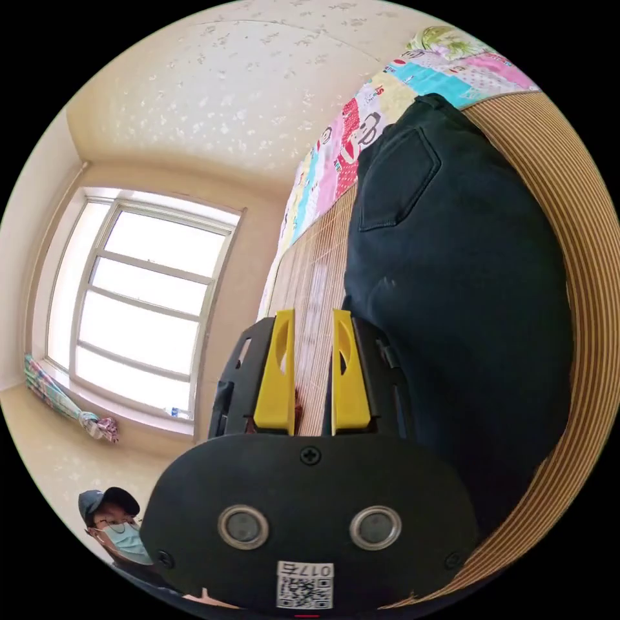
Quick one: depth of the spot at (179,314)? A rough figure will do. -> About 1.2m.
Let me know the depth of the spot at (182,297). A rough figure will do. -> Close to 1.2m.
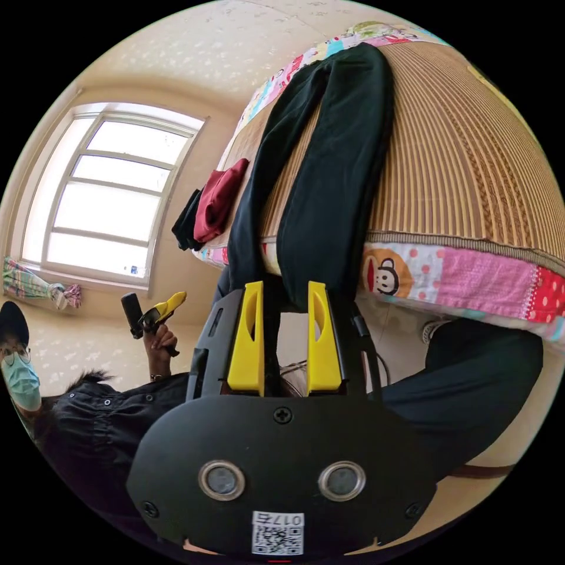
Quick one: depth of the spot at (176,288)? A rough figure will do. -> About 1.4m.
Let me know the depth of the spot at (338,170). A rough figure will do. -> Close to 0.2m.
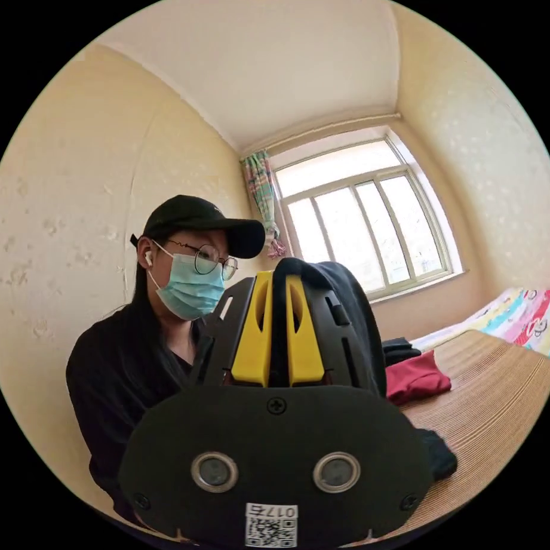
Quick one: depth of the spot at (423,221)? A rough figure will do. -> About 1.4m.
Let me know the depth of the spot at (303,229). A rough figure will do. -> Close to 1.9m.
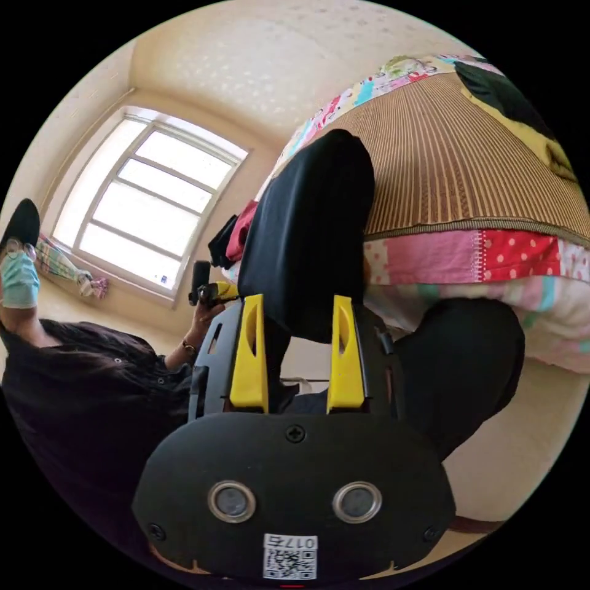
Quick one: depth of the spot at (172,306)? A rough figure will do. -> About 1.4m.
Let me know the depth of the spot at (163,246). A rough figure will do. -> Close to 1.4m.
